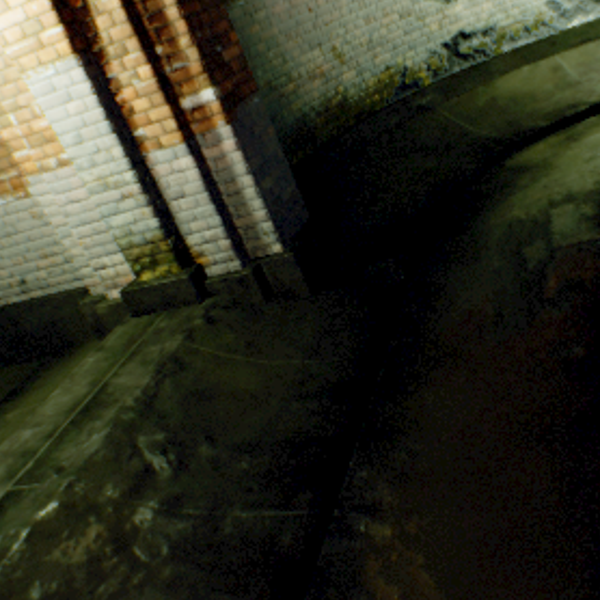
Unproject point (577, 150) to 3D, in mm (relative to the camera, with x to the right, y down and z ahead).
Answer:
(2719, -1473, 6398)

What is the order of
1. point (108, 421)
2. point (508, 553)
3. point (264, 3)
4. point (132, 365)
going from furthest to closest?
1. point (264, 3)
2. point (132, 365)
3. point (108, 421)
4. point (508, 553)

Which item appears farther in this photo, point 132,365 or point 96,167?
point 96,167

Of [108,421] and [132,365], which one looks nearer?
[108,421]

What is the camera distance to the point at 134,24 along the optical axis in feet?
14.8

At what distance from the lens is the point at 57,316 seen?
6516mm

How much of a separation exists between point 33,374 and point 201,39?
3.27 meters

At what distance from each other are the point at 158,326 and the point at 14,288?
2.21 m

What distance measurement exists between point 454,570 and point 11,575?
6.33ft

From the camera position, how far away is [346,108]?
24.8 feet

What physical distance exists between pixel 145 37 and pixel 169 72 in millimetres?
268

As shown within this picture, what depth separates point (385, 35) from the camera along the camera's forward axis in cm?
771

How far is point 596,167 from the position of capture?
5857 mm

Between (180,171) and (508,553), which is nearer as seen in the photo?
(508,553)

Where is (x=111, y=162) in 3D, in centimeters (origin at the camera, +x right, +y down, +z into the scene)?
(-129, -97, 493)

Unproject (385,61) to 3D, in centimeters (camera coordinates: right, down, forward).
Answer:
(101, -279, 778)

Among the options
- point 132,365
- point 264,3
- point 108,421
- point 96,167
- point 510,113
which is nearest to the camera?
point 108,421

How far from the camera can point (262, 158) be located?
515cm

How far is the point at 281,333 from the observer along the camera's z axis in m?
4.88

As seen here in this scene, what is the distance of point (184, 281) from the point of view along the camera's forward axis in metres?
5.15

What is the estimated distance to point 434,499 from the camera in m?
3.24

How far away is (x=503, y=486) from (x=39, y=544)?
2142 mm

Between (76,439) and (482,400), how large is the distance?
2267 millimetres
